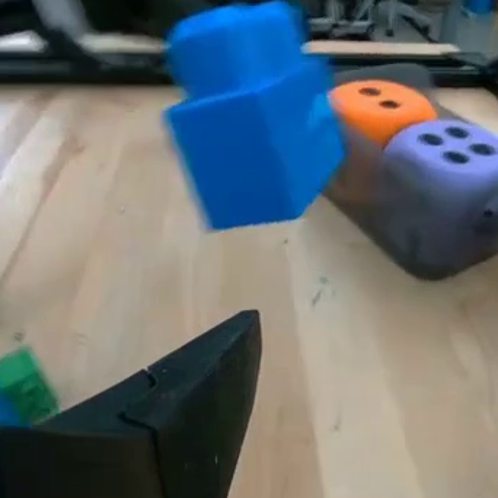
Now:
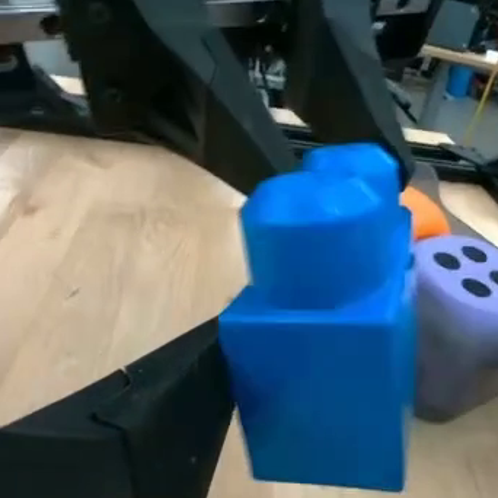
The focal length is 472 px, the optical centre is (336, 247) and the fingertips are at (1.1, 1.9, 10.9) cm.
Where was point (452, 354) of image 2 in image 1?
[436, 214]
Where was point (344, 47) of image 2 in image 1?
out of view
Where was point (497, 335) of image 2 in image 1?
[475, 192]
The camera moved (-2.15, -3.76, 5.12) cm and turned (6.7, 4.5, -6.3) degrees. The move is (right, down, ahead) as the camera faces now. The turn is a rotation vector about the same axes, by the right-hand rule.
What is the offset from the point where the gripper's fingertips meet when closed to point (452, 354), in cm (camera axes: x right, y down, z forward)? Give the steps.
Same point in image 1: (436, 214)
Lens distortion: small
Corrected for the turn = (436, 214) rotated by (-6.7, -4.5, 6.3) degrees = (398, 278)
Shift in y = 278 - 354 = -76 px
Pixels from centre = 278 - 247 = 31 px
Depth = (focal length · move down - pixels from centre · move ahead) / shift = (472 · (-3.76) - 31 · 5.12) / (-76) = (-1774.72 - 158.72) / (-76) = -1933.44 / (-76) = 25.4 cm
Right of the camera = (x - centre x) · depth / focal length = (452 - 336) · 25.4 / 472 = 6.2 cm
Down from the camera = (y - centre y) · depth / focal length = (354 - 247) · 25.4 / 472 = 5.8 cm
Offset = (right, down, depth) - fingertips = (6.2, 5.8, 25.4) - (1.1, 1.9, 10.9) = (5.1, 3.9, 14.5) cm
Is that point where the fingertips would close? no
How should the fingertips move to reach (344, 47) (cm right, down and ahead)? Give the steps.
Same point in image 1: out of view, so can't triangulate
Depth by eye ≈ 13.1 cm
Right of the camera = (x - centre x) · depth / focal length = (344 - 336) · 13.1 / 472 = 0.2 cm
Down from the camera = (y - centre y) · depth / focal length = (47 - 247) · 13.1 / 472 = -5.6 cm
Offset = (right, down, depth) - fingertips = (0.2, -5.6, 13.1) - (1.1, 1.9, 10.9) = (-0.9, -7.5, 2.2) cm
Is that point where the fingertips would close? no
